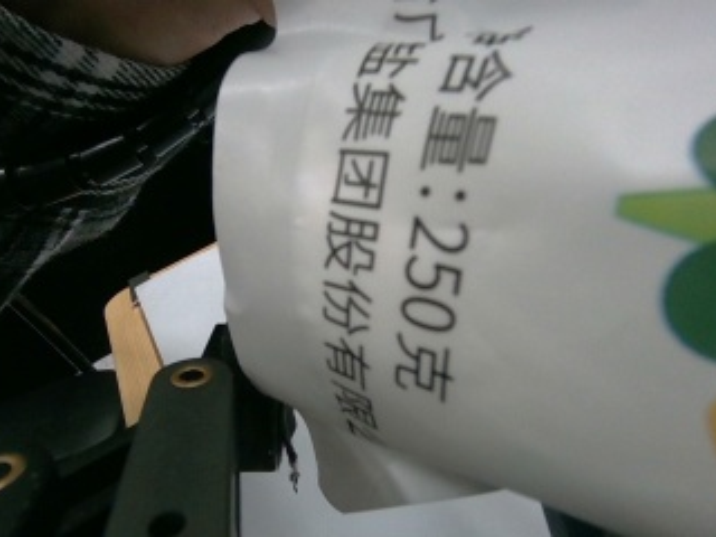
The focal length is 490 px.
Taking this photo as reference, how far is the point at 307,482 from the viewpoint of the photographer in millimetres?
221

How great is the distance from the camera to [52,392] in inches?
15.30

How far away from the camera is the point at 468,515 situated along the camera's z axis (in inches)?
7.89

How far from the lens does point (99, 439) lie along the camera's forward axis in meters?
0.34

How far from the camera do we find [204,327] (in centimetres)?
33.9

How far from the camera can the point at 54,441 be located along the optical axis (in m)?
0.35

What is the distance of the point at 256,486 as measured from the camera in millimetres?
223

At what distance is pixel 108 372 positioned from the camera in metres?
0.39
